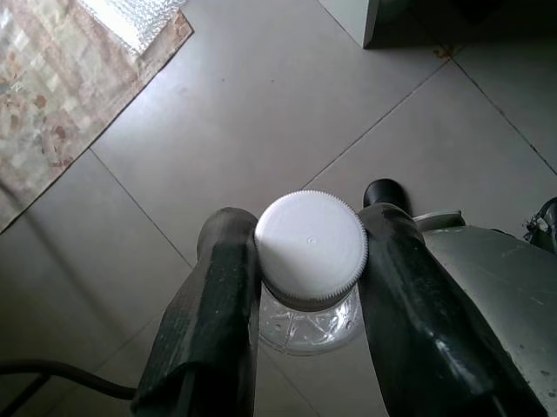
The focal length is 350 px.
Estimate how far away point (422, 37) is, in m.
0.568
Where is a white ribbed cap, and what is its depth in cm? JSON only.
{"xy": [310, 236], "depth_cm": 8.1}
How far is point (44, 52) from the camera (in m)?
0.688
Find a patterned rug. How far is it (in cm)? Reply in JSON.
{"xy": [70, 76], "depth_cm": 68.3}
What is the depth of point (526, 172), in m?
0.567
